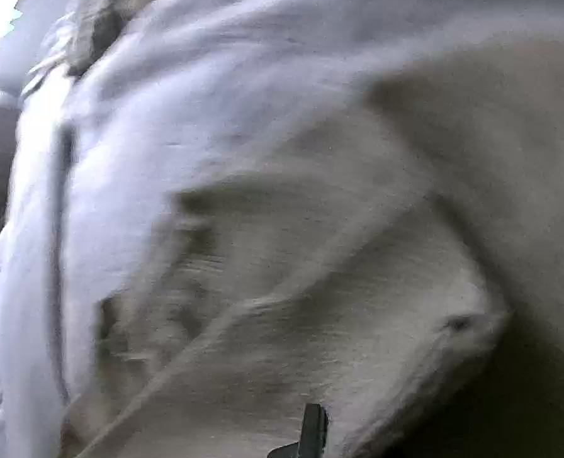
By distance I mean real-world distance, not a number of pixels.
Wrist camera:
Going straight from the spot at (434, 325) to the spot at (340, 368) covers 1.5 in.
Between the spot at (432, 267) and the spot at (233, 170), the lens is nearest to the spot at (432, 267).
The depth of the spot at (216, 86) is 8.7 in.
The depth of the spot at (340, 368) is 4.8 in.
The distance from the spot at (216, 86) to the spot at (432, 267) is 6.8 in.
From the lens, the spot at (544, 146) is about 3.8 in away.
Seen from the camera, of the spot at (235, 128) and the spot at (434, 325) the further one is the spot at (235, 128).
